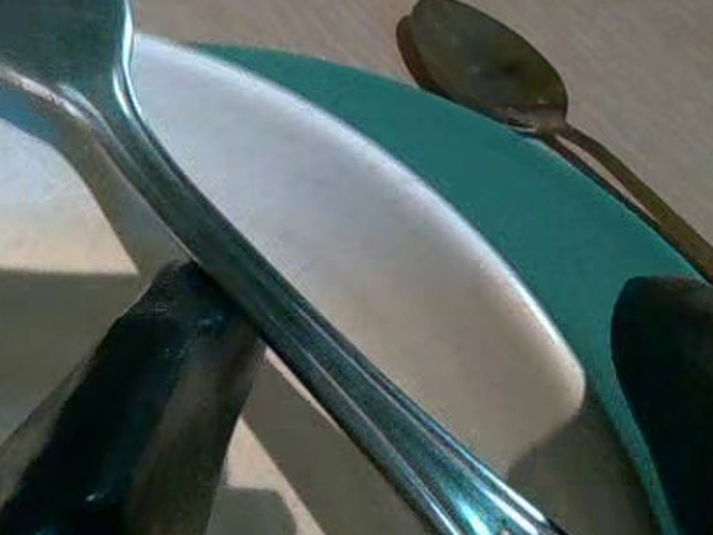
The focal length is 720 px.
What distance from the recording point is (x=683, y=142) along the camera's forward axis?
226mm

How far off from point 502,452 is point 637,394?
20 mm

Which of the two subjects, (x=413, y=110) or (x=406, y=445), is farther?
(x=413, y=110)

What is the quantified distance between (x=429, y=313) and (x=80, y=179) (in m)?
0.06

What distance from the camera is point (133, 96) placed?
0.11 metres

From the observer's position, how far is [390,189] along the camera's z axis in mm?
108

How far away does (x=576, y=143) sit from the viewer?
21.9 cm

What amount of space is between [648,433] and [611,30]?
209mm

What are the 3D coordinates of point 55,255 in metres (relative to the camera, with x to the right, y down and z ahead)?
(-0.051, -0.002, 0.123)

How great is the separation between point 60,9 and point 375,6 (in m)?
0.17

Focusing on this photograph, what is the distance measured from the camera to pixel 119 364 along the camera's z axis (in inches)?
2.87

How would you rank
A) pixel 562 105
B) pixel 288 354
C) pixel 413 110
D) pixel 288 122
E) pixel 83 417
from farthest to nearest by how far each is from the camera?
pixel 562 105 → pixel 413 110 → pixel 288 122 → pixel 288 354 → pixel 83 417

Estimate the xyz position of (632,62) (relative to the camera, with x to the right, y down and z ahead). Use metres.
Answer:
(0.098, -0.073, 0.249)

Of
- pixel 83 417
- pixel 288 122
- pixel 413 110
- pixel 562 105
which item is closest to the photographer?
pixel 83 417

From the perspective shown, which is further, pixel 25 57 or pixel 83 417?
pixel 25 57

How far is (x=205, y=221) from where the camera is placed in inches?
3.99

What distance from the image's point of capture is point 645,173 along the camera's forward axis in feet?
0.71

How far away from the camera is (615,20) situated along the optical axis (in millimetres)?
263

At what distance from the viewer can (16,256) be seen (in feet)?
0.40

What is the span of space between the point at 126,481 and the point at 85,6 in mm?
76

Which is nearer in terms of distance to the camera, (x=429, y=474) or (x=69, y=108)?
(x=429, y=474)

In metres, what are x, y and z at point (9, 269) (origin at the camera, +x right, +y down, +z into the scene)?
(-0.059, 0.000, 0.123)

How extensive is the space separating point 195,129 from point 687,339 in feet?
0.25
